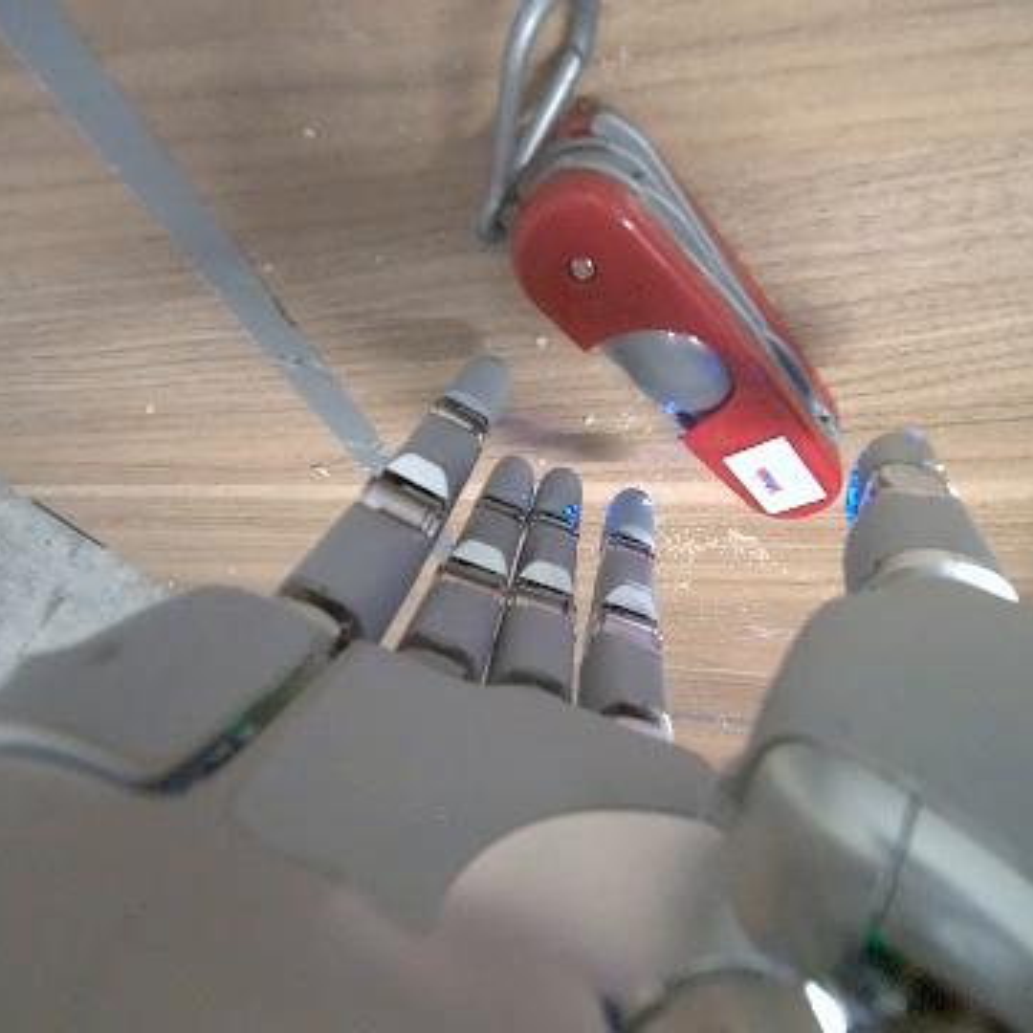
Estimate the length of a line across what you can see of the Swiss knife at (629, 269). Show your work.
True span ≈ 12.0 cm
Edge pixels: (505, 60), (774, 514)
Apparent span = √((774 - 505)² + (514 - 60)²) = 528 px
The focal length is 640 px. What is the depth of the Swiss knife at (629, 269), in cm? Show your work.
Distance from the camera = focal length · true span / apparent span = 640 · 12.0 / 528 = 14.5 cm
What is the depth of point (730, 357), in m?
0.141
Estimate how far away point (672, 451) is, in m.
0.215
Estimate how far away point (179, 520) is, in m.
0.317
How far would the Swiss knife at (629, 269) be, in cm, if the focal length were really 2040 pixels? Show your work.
Distance from the camera = focal length · true span / apparent span = 2040 · 12.0 / 528 = 46.4 cm
